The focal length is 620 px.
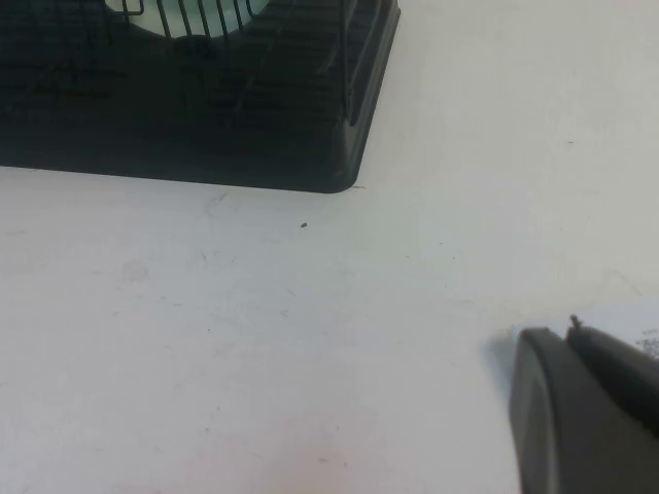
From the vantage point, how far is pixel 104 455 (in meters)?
0.247

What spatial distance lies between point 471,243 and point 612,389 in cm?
24.5

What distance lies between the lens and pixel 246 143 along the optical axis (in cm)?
36.5

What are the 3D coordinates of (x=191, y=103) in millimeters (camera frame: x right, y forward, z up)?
(-82, 396, 96)

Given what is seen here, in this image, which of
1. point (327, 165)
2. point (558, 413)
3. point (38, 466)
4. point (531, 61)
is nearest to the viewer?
point (558, 413)

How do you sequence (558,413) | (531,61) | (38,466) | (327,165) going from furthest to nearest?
(531,61) → (327,165) → (38,466) → (558,413)

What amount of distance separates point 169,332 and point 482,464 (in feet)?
0.493

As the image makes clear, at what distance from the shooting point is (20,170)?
40.3 cm

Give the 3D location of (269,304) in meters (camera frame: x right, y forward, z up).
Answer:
(-0.025, 0.305, -0.025)

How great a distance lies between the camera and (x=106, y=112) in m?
0.392

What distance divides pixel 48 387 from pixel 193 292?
7.8 centimetres

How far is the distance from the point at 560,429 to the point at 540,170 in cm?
32.4

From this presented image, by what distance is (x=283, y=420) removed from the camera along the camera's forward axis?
0.835 ft

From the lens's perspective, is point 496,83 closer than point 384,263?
No

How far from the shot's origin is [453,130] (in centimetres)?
41.7

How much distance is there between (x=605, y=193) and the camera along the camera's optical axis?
35.7cm

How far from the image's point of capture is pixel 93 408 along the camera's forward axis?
264 mm

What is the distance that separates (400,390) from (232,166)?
173 mm

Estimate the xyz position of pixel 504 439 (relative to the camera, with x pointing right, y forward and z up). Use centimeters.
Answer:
(7.1, 24.3, -7.2)

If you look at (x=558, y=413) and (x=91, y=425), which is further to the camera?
(x=91, y=425)

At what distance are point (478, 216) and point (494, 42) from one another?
0.768ft

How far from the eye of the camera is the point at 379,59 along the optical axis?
0.456 metres
